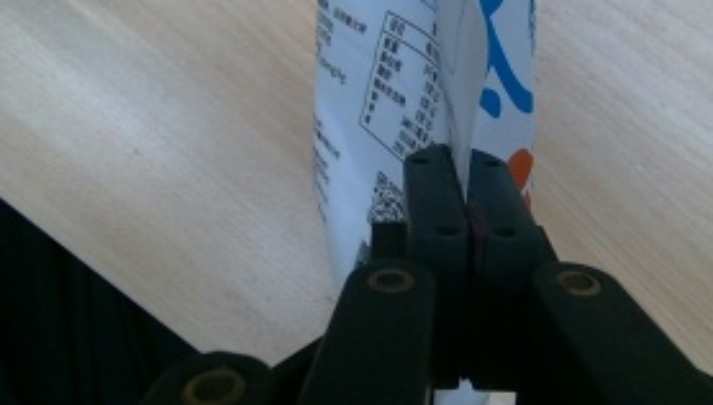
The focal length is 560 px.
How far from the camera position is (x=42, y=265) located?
1.011 feet

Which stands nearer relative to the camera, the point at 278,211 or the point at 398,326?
the point at 398,326

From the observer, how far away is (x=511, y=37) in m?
0.11

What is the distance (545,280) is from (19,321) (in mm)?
309

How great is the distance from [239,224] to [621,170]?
0.16 m

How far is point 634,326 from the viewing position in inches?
2.45

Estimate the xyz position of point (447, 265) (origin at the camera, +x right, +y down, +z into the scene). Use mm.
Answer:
(13, 9, 80)

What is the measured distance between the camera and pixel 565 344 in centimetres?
6.1

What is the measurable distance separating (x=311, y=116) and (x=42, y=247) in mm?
172

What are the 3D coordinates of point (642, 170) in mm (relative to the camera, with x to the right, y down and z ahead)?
(122, -13, 226)

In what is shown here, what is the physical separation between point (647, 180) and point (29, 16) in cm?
26.9

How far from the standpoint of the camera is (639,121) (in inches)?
8.81

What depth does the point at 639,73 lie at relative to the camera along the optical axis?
0.22 metres

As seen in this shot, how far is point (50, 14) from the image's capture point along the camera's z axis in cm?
24.0

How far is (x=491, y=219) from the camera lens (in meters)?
0.08

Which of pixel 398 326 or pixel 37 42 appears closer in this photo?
pixel 398 326

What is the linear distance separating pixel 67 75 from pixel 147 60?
1.36 inches

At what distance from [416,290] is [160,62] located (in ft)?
0.66

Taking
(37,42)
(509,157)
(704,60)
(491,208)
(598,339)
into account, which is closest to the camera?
(598,339)

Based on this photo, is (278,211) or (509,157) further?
(278,211)

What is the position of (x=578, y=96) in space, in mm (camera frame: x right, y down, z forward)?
(93, -45, 225)

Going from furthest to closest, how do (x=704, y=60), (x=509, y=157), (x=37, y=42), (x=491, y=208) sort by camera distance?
(x=37, y=42) > (x=704, y=60) > (x=509, y=157) > (x=491, y=208)

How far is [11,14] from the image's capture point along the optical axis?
0.24m
